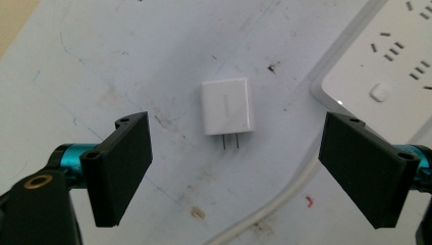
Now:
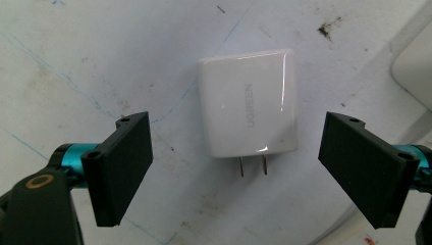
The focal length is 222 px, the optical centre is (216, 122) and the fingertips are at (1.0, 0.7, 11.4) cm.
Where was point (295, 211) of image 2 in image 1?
[260, 178]
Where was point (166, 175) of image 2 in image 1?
[180, 153]
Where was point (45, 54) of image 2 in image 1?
[114, 81]
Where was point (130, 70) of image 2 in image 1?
[162, 90]
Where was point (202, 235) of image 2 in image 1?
[201, 195]
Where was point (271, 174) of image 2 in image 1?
[244, 152]
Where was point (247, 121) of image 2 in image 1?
[225, 114]
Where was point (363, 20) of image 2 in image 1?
[292, 63]
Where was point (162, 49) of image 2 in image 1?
[180, 78]
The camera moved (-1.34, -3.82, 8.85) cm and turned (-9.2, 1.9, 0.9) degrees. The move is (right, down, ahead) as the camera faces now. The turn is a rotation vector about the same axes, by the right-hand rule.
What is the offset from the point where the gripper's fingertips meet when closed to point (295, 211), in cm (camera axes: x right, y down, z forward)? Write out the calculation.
In image 1: (260, 178)
Lens distortion: small
Corrected for the turn = (260, 178) rotated by (9.2, -1.9, -0.9) degrees = (252, 140)
Shift in y = 140 − 211 = -71 px
Pixels from centre = 140 − 122 = 18 px
Depth = (focal length × move down − pixels from centre × move ahead) / shift = (222 × (-3.82) − 18 × 8.85) / (-71) = (-848.04 − 159.3) / (-71) = -1007.34 / (-71) = 14.2 cm
Right of the camera = (x − centre x) × depth / focal length = (295 − 216) × 14.2 / 222 = 5.1 cm
Down from the camera = (y − centre y) × depth / focal length = (211 − 122) × 14.2 / 222 = 5.7 cm
From the fingertips = (right, down, depth) − fingertips = (5.1, 5.7, 14.2) − (1.0, 0.7, 11.4) = (4.1, 5.0, 2.8) cm
Between the fingers? no
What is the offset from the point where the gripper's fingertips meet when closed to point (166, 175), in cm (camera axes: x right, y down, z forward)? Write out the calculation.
In image 1: (180, 153)
Lens distortion: small
Corrected for the turn = (180, 153) rotated by (9.2, -1.9, -0.9) degrees = (173, 118)
Shift in y = 118 − 175 = -57 px
Pixels from centre = 118 − 122 = -4 px
Depth = (focal length × move down − pixels from centre × move ahead) / shift = (222 × (-3.82) − (-4) × 8.85) / (-57) = (-848.04 − (-35.4)) / (-57) = -812.64 / (-57) = 14.3 cm
Right of the camera = (x − centre x) × depth / focal length = (166 − 216) × 14.3 / 222 = -3.2 cm
Down from the camera = (y − centre y) × depth / focal length = (175 − 122) × 14.3 / 222 = 3.4 cm
From the fingertips = (right, down, depth) − fingertips = (-3.2, 3.4, 14.3) − (1.0, 0.7, 11.4) = (-4.2, 2.7, 2.9) cm
Between the fingers? no
